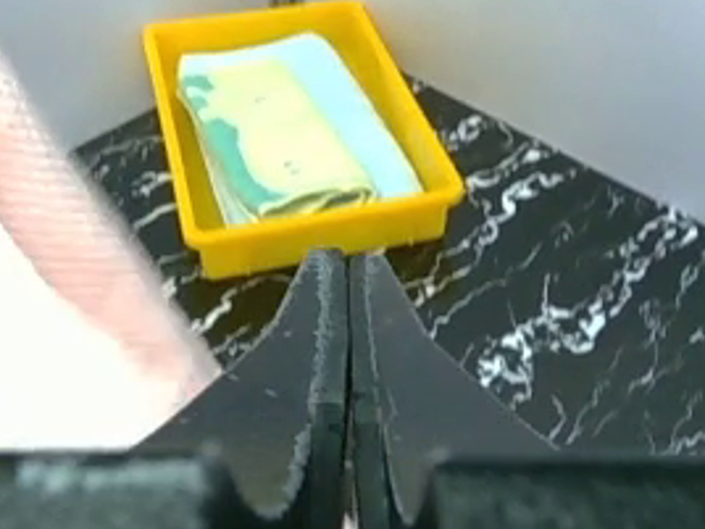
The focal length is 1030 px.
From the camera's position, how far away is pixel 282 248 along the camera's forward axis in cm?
91.6

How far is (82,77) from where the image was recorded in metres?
1.082

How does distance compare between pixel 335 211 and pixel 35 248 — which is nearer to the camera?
pixel 35 248

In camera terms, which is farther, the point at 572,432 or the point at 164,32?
the point at 164,32

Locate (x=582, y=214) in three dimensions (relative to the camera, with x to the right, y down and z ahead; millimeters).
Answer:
(217, -48, 970)

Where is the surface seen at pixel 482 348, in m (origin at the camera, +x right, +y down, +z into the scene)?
(0.106, 0.067, 0.851)

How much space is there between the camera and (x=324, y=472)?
0.080 meters

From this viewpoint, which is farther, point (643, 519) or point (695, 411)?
point (695, 411)

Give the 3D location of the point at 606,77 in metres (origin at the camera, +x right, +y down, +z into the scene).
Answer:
(0.240, -0.176, 0.957)

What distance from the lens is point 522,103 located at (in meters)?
1.055

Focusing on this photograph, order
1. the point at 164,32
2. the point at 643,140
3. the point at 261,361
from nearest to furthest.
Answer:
the point at 261,361 → the point at 643,140 → the point at 164,32

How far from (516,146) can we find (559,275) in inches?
7.54

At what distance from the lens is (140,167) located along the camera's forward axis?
1.034 metres

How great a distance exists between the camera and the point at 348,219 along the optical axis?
886mm

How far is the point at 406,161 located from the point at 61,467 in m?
0.960

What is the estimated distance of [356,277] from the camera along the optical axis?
13.3 cm

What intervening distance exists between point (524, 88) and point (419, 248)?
0.225 m

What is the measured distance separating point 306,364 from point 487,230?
2.838ft

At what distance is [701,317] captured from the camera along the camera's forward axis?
873mm

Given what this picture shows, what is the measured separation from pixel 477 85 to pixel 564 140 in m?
0.117

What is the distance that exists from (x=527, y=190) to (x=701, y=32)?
0.744ft

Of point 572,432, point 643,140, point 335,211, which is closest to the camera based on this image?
point 572,432

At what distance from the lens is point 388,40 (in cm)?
115.7
